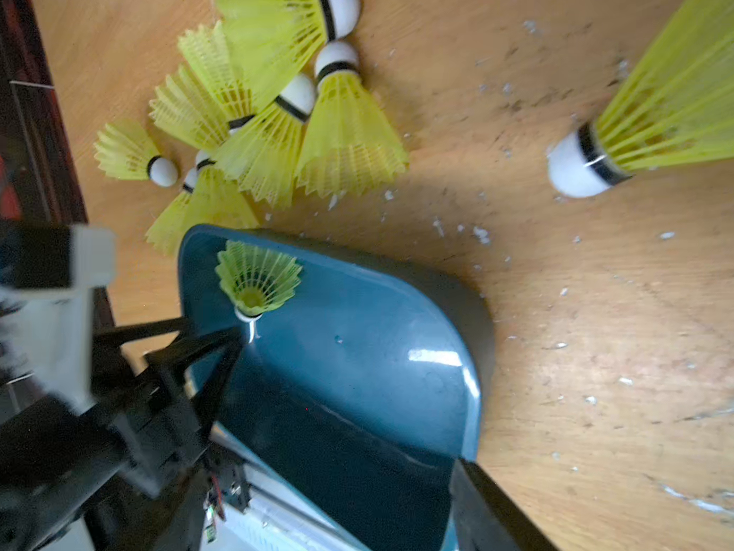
Query: For alignment with the neon yellow-green shuttlecock at (258, 274), is a left correction of the hand required? (yes/no)
Result: yes
Query: what depth is the neon yellow-green shuttlecock at (258, 274) at
(in meters) Leave out the unit.
Result: 0.280
